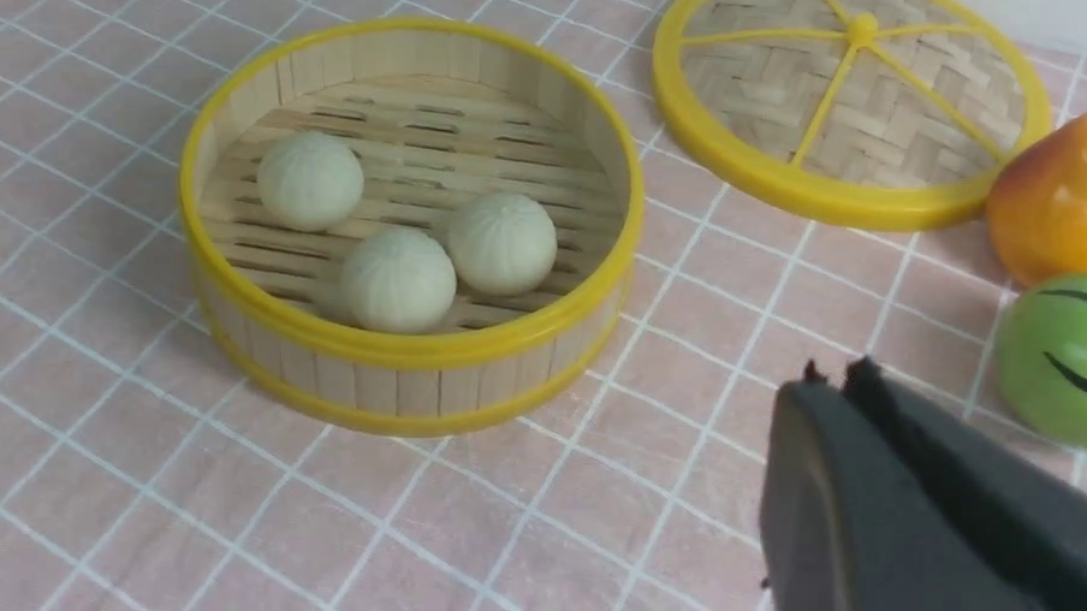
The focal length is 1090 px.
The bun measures 5.1 cm across.
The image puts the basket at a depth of 44.5 cm.
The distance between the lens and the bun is 46.1 cm.
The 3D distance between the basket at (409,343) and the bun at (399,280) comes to 2.9 cm.
